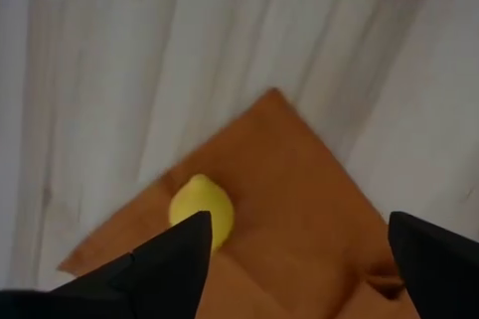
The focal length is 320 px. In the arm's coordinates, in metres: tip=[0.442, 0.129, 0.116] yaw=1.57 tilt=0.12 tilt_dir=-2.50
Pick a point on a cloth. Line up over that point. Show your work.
Cloth: at (290, 231)
Where the gripper would land: (300, 158)
Error right in the image ≈ -0.006 m
Error up in the image ≈ -0.057 m
Image right, in the arm's axes = (cos(yaw), sin(yaw)) = (cos(1.57), sin(1.57)) = (0.001, 1.000)
Image up, in the arm's axes = (-sin(yaw), cos(yaw)) = (-1.000, 0.001)
Move = error right × image right + error up × image up = -0.006 × (0.001, 1.000) + (-0.057) × (-1.000, 0.001) = (0.057, -0.006) m
Goal = tip + move = (0.442, 0.129) + (0.057, -0.006) = (0.499, 0.123) m
Length of the move = √(0.057² + (-0.006)²) = 0.057 m
Lined up already (within 0.02 m)? 0.057 ≥ 0.02, so no
